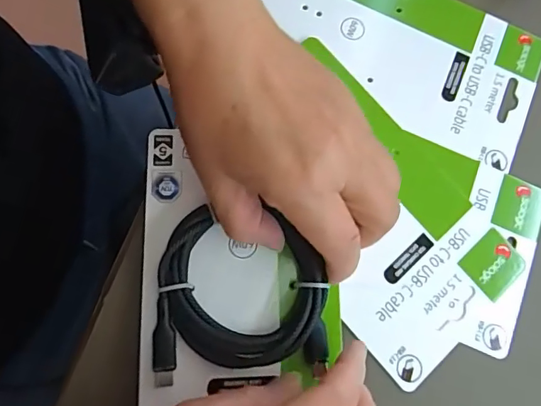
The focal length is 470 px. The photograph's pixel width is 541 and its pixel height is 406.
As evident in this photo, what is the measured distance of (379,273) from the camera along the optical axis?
0.845 feet

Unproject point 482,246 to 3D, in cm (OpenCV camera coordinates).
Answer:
(11.8, 2.4, 26.6)

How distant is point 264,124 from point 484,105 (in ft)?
0.55

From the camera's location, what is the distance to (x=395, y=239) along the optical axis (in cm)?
26.0

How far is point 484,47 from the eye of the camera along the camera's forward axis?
0.29 metres

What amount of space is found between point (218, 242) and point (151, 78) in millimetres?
91

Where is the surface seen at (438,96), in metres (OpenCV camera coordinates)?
(0.101, -0.064, 0.280)

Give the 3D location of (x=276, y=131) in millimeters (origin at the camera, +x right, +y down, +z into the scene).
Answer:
(2, -28, 181)

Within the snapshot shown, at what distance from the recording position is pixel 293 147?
182mm

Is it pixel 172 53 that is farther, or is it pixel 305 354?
pixel 305 354

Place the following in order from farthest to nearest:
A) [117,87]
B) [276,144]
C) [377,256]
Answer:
1. [377,256]
2. [117,87]
3. [276,144]

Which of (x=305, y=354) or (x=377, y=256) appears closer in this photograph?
(x=305, y=354)

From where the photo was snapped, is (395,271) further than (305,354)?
Yes

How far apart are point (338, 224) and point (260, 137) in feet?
0.16

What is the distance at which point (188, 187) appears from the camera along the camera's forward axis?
24.6 cm

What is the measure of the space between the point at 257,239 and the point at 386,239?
0.253 feet

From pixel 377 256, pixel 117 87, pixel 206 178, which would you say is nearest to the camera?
pixel 206 178

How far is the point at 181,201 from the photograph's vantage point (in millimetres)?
245

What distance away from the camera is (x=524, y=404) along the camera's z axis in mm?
268

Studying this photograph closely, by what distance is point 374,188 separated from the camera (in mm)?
202

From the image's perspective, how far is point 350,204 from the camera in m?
0.20

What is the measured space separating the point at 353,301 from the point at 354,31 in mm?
159

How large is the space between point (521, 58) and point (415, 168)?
4.06 inches
